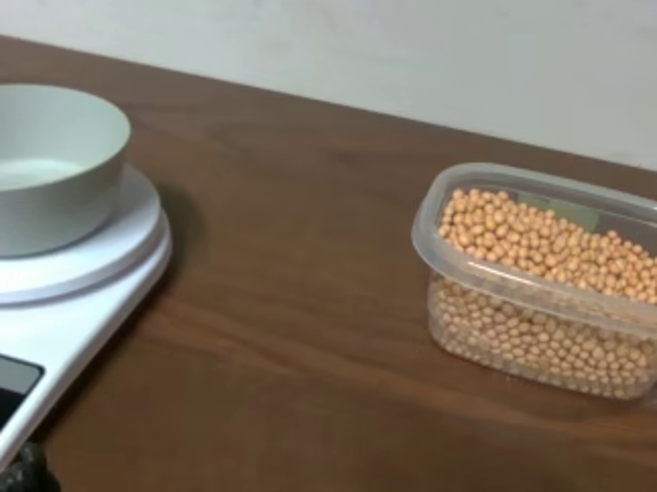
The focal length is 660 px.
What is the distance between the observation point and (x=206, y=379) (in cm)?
33.2

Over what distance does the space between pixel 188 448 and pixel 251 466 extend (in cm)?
3.0

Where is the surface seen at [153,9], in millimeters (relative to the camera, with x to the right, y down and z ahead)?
(-163, -222, 637)

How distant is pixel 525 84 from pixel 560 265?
0.935ft

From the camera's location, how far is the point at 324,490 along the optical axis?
0.28 m

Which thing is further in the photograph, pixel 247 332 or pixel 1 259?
pixel 247 332

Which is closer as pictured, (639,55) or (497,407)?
(497,407)

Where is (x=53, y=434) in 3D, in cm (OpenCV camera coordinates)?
(-12.1, 8.3, 29.7)

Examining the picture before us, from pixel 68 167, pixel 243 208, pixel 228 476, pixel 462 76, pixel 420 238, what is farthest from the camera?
pixel 462 76

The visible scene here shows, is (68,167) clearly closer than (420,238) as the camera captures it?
No

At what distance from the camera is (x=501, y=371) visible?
349 mm

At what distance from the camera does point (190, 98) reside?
610 millimetres

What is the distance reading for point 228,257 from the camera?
1.372ft

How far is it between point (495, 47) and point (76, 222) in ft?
1.28

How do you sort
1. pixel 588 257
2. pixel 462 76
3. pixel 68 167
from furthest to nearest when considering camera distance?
pixel 462 76 → pixel 68 167 → pixel 588 257

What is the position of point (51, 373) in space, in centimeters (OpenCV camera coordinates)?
(-12.2, 5.6, 29.8)

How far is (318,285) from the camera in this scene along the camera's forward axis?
0.40 metres

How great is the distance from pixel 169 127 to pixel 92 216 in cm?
23.1

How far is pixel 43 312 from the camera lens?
32.7cm

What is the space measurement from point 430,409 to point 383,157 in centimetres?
27.4

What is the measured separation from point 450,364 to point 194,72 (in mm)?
433

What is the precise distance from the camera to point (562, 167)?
0.57 m

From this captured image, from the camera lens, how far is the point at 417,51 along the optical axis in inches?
23.17
